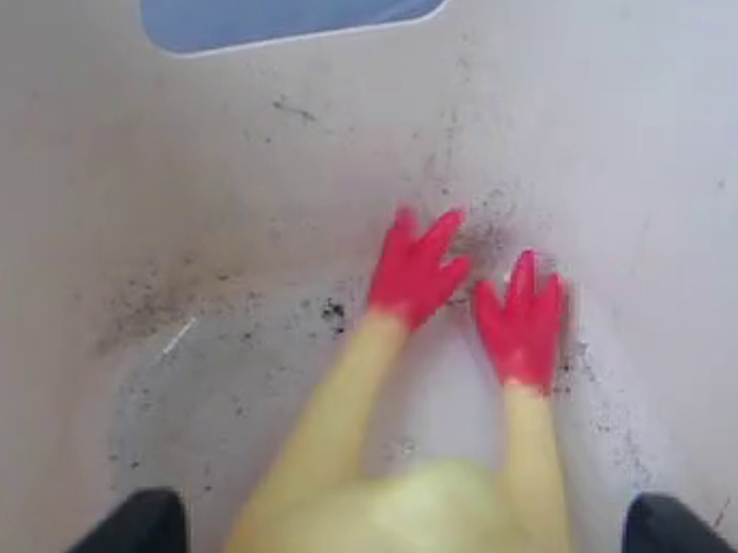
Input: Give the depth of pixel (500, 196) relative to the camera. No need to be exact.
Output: 12 inches
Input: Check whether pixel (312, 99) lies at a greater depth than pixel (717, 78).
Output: Yes
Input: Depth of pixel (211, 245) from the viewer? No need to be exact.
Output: 12 inches
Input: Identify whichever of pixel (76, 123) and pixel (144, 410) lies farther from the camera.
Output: Pixel (144, 410)
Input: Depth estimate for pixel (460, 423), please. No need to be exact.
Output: 12 inches
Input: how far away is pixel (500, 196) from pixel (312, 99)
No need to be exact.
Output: 3 inches
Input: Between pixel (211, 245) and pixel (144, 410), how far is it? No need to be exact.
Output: 2 inches
